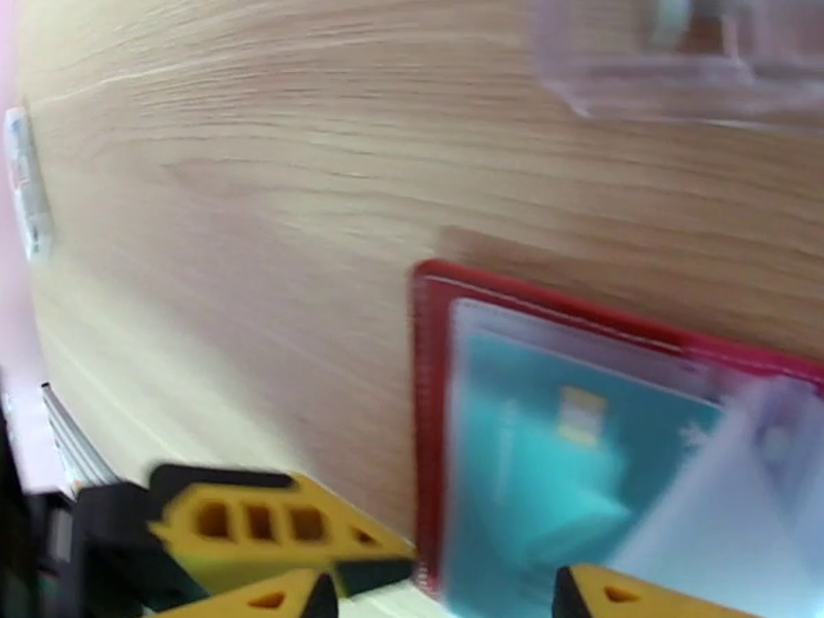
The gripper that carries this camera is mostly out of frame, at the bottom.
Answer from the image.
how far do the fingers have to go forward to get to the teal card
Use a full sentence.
In the gripper's forward direction, the gap from the tips to the teal card measures 1.2 inches.
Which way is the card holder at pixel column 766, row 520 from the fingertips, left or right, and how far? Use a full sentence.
The TCP must translate sideways to align with the card holder at pixel column 766, row 520, by 2.3 inches right.
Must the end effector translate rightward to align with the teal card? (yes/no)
yes
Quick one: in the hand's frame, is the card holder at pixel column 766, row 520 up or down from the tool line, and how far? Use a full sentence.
Aligning the fingers with the card holder at pixel column 766, row 520, as seen in the wrist camera, takes a vertical move of 0.4 inches up.
